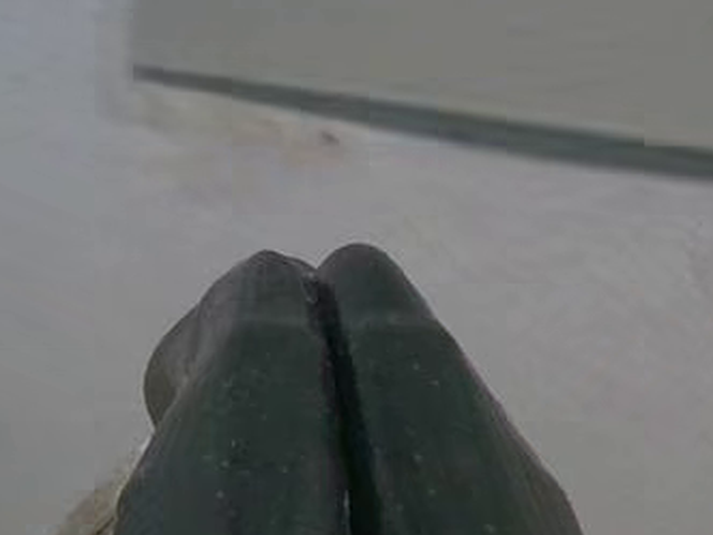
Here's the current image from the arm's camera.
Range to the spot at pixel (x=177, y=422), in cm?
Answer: 6.7 centimeters from the camera.
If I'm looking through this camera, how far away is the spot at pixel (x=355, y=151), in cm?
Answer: Roughly 33.4 centimeters from the viewpoint.
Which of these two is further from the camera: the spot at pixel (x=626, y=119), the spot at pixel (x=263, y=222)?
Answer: That's the spot at pixel (x=263, y=222).
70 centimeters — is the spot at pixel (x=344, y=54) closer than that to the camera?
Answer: yes
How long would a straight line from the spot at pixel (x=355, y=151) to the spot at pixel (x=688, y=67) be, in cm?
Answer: Just about 11.6 centimeters.
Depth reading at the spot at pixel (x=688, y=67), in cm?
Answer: I'd estimate 28.5 centimeters.
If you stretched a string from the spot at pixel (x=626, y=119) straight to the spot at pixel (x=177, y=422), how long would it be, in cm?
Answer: They're about 25.8 centimeters apart.
